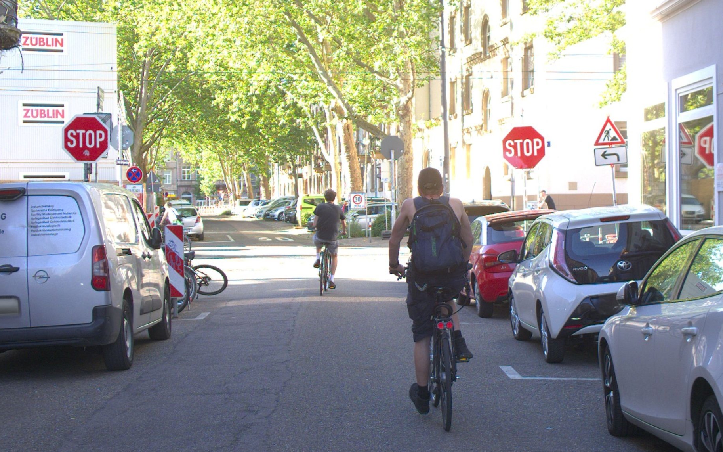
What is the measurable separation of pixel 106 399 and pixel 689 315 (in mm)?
5426

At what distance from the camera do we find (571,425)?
958 centimetres

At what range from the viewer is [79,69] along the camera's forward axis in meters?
54.2

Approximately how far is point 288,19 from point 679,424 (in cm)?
4322

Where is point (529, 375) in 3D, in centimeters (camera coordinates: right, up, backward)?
(153, -135, -1241)

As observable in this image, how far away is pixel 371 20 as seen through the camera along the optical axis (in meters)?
52.6

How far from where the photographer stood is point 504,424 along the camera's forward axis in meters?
9.59

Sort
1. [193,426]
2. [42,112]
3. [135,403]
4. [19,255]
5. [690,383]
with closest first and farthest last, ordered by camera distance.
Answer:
[690,383] → [193,426] → [135,403] → [19,255] → [42,112]

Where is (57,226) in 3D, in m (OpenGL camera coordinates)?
(-2.75, -0.01, -12.29)

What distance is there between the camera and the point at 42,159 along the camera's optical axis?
53.6 metres

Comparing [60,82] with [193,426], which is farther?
[60,82]

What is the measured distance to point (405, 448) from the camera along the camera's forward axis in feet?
28.3

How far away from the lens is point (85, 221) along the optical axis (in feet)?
40.3

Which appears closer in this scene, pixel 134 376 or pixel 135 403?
pixel 135 403

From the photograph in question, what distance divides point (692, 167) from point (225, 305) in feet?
25.7

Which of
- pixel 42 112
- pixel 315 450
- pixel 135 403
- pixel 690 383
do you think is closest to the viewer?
pixel 690 383

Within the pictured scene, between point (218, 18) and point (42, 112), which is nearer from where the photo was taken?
point (42, 112)

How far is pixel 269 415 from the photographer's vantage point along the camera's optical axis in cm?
973

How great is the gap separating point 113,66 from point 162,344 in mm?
40968

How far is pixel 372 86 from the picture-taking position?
62548 mm

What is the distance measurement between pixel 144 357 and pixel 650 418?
23.3 ft

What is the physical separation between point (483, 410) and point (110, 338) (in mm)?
3773

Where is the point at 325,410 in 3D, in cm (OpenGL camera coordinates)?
(-27, -136, -1010)
